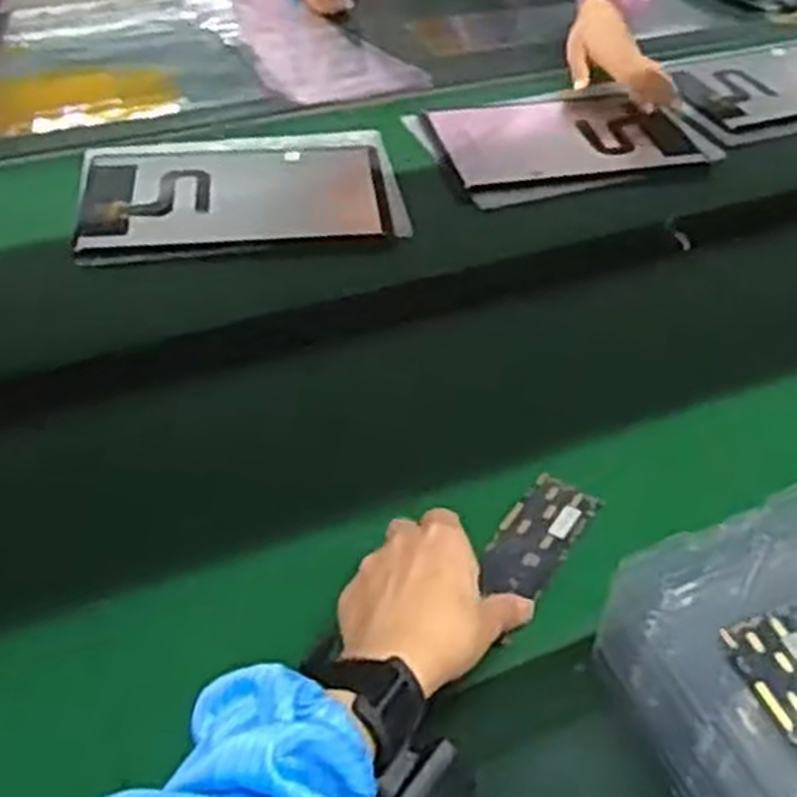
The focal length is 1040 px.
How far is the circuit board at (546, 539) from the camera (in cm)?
62.2
